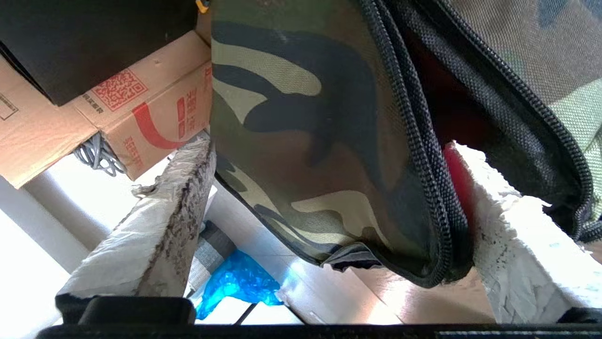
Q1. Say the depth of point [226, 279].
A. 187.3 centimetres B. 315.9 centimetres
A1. A

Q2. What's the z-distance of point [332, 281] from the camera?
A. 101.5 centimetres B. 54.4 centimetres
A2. A

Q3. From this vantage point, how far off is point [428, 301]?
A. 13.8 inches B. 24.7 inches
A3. B

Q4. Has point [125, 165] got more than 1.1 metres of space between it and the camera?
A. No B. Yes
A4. A

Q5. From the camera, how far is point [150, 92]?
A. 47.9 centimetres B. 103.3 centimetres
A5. A

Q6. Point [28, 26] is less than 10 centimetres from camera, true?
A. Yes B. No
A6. B

